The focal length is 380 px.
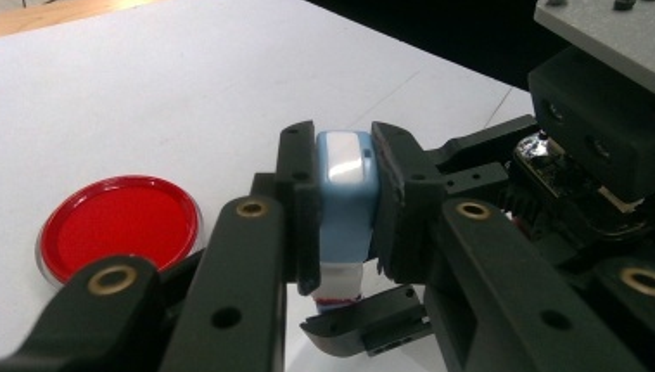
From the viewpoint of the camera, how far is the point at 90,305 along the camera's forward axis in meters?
0.054

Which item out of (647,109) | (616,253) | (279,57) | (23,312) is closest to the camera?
(647,109)

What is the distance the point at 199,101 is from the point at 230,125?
4.1cm

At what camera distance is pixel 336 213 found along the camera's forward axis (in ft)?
0.326

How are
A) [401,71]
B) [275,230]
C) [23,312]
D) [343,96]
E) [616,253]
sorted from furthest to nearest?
1. [401,71]
2. [343,96]
3. [23,312]
4. [616,253]
5. [275,230]

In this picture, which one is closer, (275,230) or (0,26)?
(275,230)

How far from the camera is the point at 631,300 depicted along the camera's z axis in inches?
2.31

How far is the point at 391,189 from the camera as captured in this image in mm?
89

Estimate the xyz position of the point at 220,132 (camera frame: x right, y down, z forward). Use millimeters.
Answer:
(-82, -41, 284)

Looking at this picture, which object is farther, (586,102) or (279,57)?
(279,57)

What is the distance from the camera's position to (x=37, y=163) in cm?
23.1

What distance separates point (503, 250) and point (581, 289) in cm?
1.6

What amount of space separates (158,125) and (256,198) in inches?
9.08

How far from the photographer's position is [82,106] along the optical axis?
277mm

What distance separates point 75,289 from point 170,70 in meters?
0.318

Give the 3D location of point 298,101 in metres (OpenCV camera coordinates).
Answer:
(-0.026, -0.075, 0.333)

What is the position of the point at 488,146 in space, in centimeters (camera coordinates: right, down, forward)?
(6.4, -1.6, 15.1)

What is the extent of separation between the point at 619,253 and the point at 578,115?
47 mm

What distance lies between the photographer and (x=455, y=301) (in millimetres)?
80

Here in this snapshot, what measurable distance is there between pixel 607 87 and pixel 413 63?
1.140ft

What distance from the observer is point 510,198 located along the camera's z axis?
0.145m

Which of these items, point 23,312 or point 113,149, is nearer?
point 23,312

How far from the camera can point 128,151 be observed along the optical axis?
0.828ft
